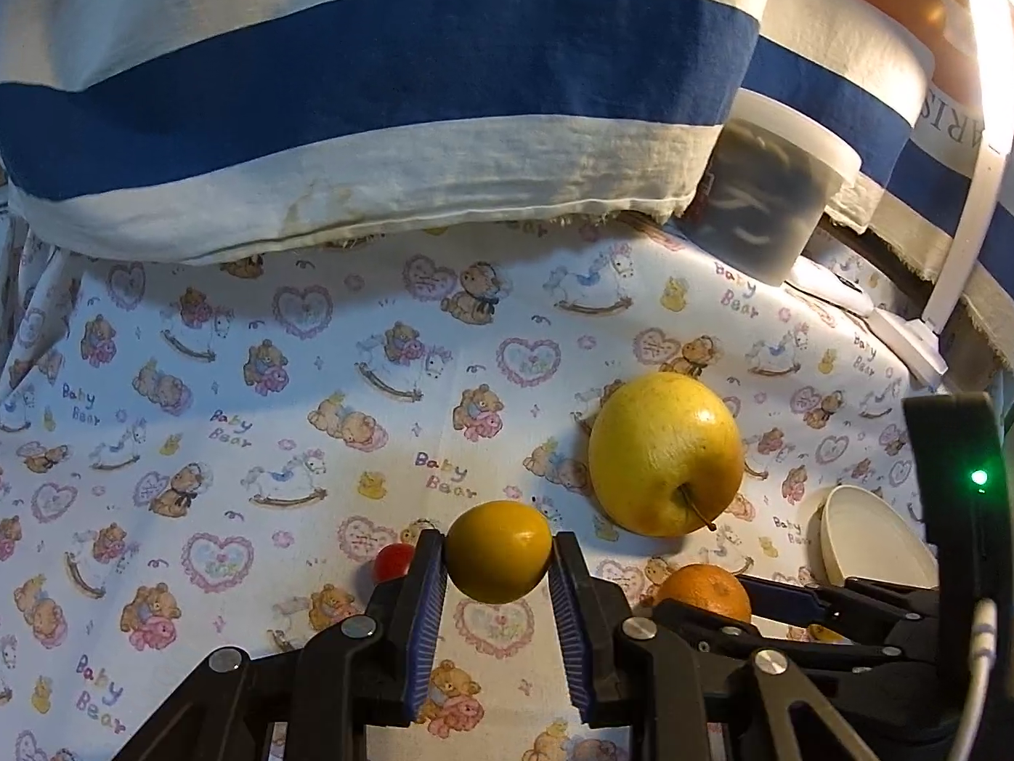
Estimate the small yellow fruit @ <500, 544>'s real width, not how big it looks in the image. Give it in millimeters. 27 mm
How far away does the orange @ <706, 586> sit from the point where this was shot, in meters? 0.178 m
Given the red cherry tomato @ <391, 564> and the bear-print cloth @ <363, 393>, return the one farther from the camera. the bear-print cloth
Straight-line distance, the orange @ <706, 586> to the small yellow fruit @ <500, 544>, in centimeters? 12.6 cm
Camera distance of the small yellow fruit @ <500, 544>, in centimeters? 10.8 cm
